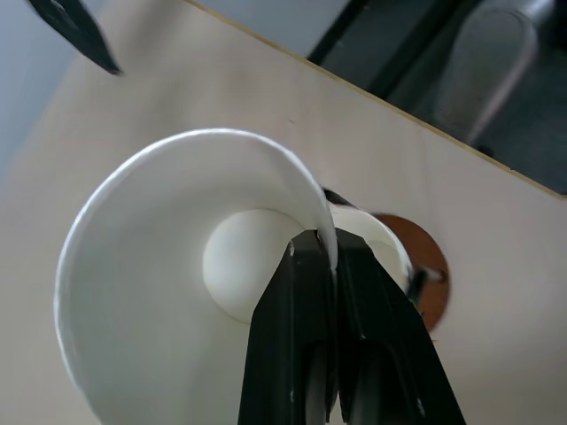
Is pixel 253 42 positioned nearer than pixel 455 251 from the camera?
No

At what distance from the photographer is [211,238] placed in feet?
0.469

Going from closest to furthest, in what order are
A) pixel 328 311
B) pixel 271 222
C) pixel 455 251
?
pixel 328 311 → pixel 271 222 → pixel 455 251

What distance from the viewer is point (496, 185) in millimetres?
248

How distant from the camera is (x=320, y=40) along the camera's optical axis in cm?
89.6

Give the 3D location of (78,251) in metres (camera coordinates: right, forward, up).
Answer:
(-0.045, 0.077, -0.008)

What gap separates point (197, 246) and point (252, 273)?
24 millimetres

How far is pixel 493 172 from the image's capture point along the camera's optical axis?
250mm

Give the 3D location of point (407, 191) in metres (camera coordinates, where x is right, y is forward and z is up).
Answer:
(0.096, 0.271, 0.017)

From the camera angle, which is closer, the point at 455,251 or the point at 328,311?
the point at 328,311

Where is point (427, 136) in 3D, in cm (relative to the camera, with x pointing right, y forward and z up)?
(11.5, 27.7, 6.2)

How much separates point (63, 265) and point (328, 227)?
5.9 centimetres

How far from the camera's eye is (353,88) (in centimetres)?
32.7

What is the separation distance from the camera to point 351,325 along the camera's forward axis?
0.199ft

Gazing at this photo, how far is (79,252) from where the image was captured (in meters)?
0.077

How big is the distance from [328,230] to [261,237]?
64mm

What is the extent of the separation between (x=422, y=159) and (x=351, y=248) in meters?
0.225

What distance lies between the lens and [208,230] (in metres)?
0.140

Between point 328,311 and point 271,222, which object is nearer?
point 328,311

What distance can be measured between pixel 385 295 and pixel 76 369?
0.218 feet

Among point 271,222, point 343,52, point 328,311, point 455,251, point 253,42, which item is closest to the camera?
point 328,311

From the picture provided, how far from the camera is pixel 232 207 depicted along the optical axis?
0.447 ft
